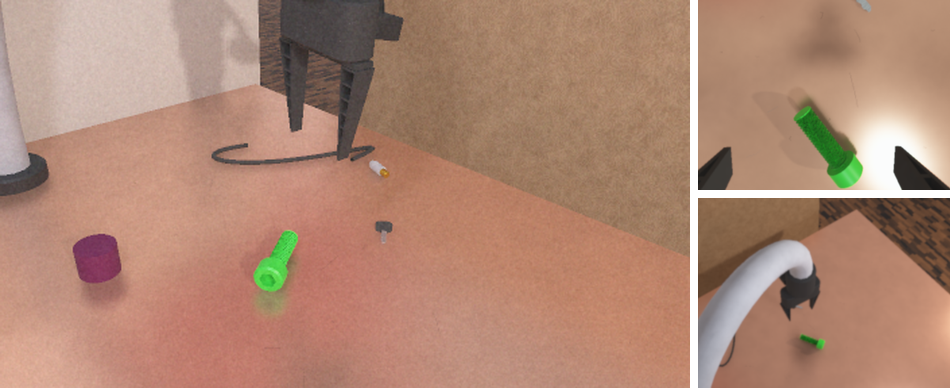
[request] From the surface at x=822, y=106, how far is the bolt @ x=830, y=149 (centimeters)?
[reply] 4.1
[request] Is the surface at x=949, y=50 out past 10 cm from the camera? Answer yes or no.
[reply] yes
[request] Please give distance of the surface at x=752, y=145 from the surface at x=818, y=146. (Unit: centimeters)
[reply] 7.2
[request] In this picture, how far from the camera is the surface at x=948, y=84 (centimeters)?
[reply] 23.8
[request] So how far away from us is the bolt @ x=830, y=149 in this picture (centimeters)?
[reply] 23.4
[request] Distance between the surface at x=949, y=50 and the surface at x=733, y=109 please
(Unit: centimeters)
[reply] 21.3
